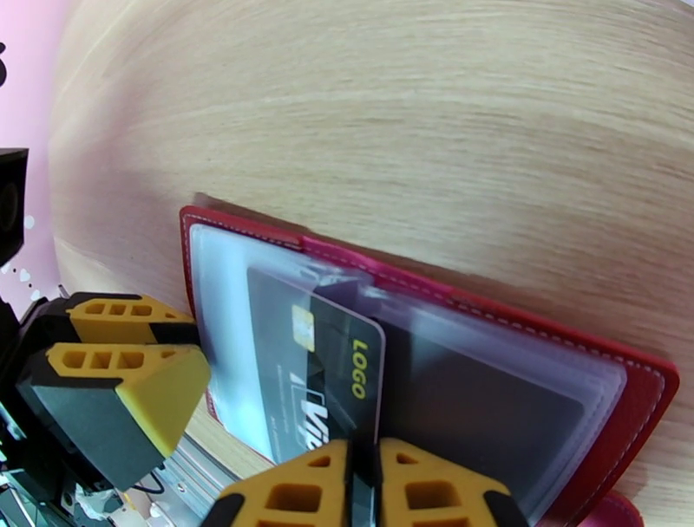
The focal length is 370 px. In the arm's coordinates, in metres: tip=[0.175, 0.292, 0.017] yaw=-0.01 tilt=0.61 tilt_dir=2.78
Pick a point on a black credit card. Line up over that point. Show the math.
Black credit card: at (321, 372)
Where the gripper would land: (368, 453)
Error right in the picture ≈ -0.017 m
Error up in the picture ≈ 0.019 m
Picture right, in the arm's axes = (cos(yaw), sin(yaw)) = (cos(-0.01), sin(-0.01)) = (1.000, -0.010)
Picture up, in the arm's axes = (-sin(yaw), cos(yaw)) = (0.010, 1.000)
Move = error right × picture right + error up × picture up = -0.017 × (1.000, -0.010) + 0.019 × (0.010, 1.000) = (-0.017, 0.019) m
Target = tip + move = (0.175, 0.292) + (-0.017, 0.019) = (0.158, 0.311) m
Distance to move = √((-0.017)² + 0.019²) = 0.025 m
Lined up before moving (within 0.02 m)? 0.025 ≥ 0.02, so no
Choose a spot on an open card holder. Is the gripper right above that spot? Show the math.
Open card holder: at (521, 322)
Where the gripper would land: (368, 453)
Error right in the picture ≈ 0.031 m
Error up in the picture ≈ 0.042 m
Picture right, in the arm's axes = (cos(yaw), sin(yaw)) = (cos(-0.01), sin(-0.01)) = (1.000, -0.010)
Picture up, in the arm's axes = (-sin(yaw), cos(yaw)) = (0.010, 1.000)
Move = error right × picture right + error up × picture up = 0.031 × (1.000, -0.010) + 0.042 × (0.010, 1.000) = (0.031, 0.042) m
Target = tip + move = (0.175, 0.292) + (0.031, 0.042) = (0.206, 0.334) m
Distance to move = √(0.031² + 0.042²) = 0.052 m
Lined up (within 0.02 m)? 0.052 ≥ 0.02, so no
